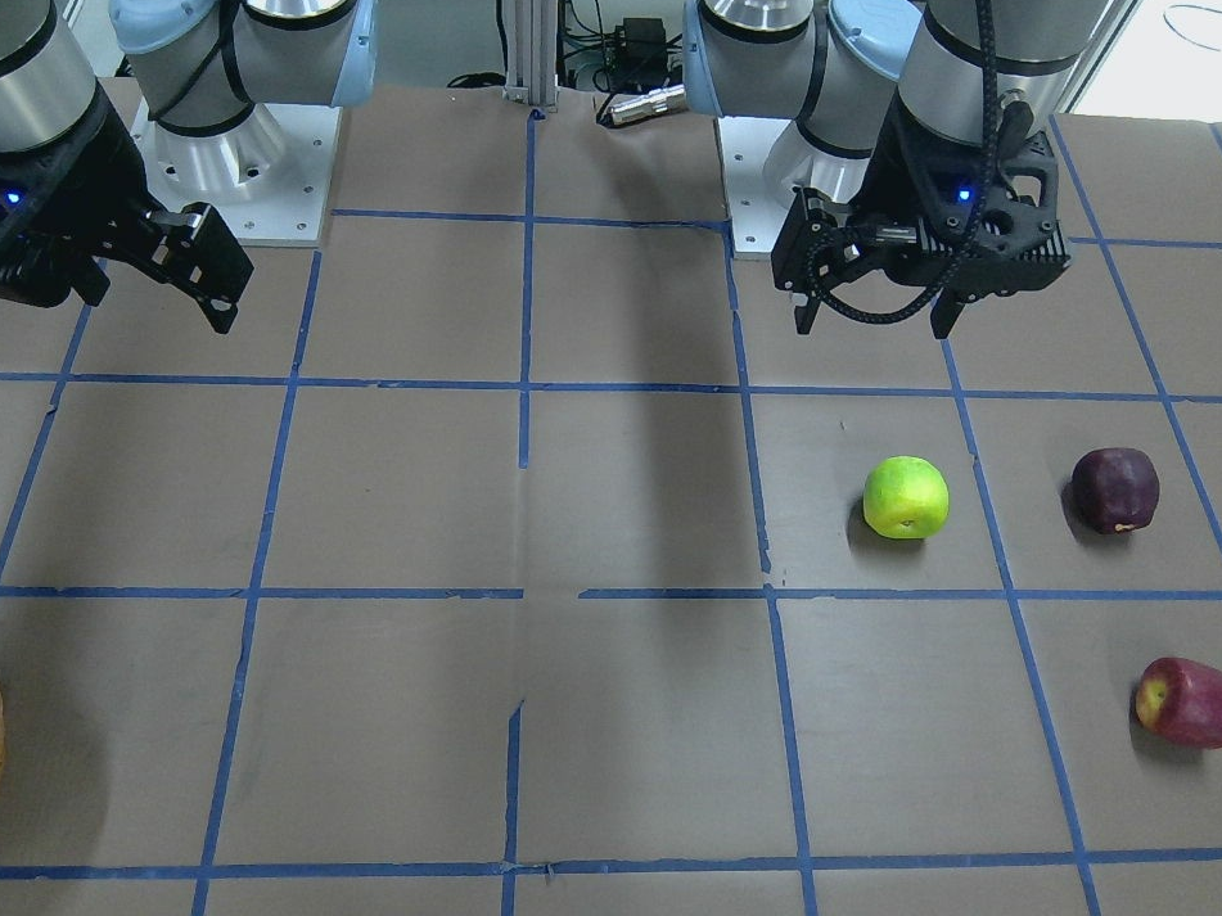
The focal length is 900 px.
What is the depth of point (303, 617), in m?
0.831
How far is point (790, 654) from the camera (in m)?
0.831
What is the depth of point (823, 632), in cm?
84.5
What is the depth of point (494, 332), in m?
1.001
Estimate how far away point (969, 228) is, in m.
0.409
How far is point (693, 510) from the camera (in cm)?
90.4
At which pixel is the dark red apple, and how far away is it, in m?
(1113, 488), 0.871 m
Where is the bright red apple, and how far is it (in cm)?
(1189, 702), 76.2 cm
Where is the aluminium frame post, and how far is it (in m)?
(531, 14), 1.091 m
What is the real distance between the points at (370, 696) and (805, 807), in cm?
39.1
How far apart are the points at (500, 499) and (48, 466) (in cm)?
45.4
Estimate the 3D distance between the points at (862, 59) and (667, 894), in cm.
82.2
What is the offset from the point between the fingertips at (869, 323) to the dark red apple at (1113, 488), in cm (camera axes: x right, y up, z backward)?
32.1, -12.0, -27.1
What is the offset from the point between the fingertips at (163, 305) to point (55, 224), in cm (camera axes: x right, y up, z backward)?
0.5, 2.0, 12.8
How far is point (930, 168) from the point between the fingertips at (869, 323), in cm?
16.0
